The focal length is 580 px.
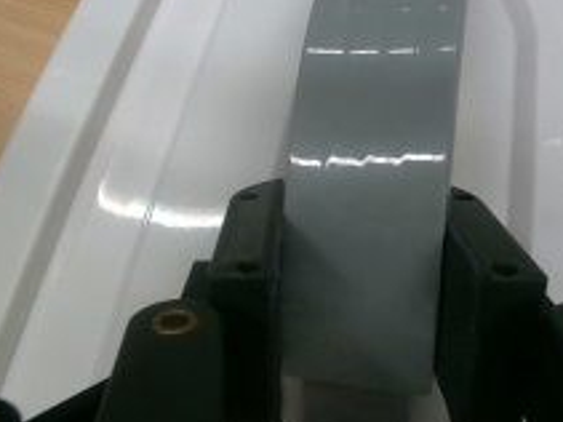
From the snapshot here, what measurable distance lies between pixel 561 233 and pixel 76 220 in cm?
10.0

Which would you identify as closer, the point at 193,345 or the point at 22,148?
the point at 193,345

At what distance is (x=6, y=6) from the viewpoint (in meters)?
0.162

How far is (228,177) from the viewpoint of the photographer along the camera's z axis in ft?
0.437

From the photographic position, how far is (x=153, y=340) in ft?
0.213

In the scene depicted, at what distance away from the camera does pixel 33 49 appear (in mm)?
154

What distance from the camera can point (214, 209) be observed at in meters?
0.129

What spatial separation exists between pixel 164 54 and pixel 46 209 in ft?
0.163

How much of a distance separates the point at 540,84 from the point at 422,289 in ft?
0.203

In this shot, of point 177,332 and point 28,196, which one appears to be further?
point 28,196

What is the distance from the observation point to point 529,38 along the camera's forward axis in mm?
128

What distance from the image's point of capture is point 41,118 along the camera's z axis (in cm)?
14.3

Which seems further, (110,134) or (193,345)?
(110,134)

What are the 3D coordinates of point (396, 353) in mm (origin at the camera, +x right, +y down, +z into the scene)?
(17, 21, 85)

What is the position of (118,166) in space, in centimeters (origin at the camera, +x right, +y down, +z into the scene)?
(-3.8, -1.0, 13.6)

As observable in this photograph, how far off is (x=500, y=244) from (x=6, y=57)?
0.135m

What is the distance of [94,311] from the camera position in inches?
4.79
